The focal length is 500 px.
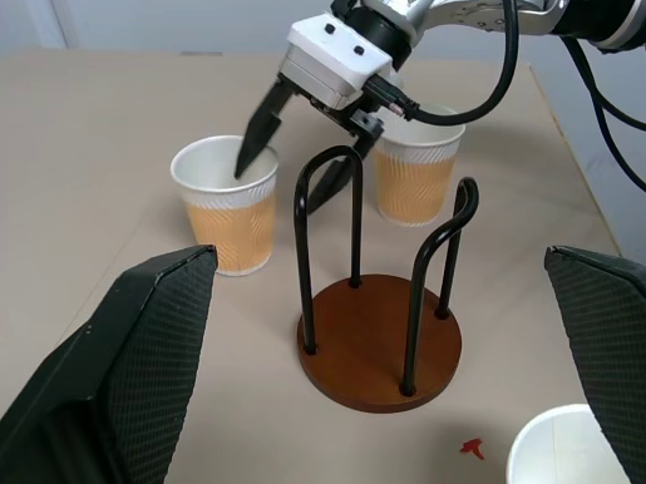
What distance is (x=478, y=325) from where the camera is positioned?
33.3cm

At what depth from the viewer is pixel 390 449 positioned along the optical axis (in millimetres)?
274

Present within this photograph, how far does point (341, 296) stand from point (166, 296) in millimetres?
276

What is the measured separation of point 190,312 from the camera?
88mm

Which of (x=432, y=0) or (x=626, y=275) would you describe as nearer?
(x=626, y=275)

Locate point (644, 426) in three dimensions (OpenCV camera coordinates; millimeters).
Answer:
(47, 27, 73)

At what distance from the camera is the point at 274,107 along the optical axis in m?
0.33

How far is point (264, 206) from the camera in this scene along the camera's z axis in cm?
34.7

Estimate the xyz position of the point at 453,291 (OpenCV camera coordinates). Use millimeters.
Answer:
(94, 36, 358)

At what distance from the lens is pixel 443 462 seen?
26.7cm

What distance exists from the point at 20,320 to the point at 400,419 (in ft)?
0.89

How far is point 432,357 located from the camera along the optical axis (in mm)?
306

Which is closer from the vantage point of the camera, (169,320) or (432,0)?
(169,320)

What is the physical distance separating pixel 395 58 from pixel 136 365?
27.8 cm

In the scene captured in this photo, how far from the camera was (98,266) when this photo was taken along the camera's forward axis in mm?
390

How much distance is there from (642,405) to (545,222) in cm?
36.8

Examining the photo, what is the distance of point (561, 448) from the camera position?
19.8 centimetres

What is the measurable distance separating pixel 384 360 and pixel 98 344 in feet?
0.85

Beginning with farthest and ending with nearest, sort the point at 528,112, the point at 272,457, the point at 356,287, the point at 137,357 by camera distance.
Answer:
1. the point at 528,112
2. the point at 356,287
3. the point at 272,457
4. the point at 137,357

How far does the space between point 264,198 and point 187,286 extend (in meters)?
0.26

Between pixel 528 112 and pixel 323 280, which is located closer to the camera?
pixel 323 280

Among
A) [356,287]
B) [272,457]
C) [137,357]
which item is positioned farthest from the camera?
[356,287]

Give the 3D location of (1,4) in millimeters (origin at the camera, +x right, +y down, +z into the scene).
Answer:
(-536, -398, 810)
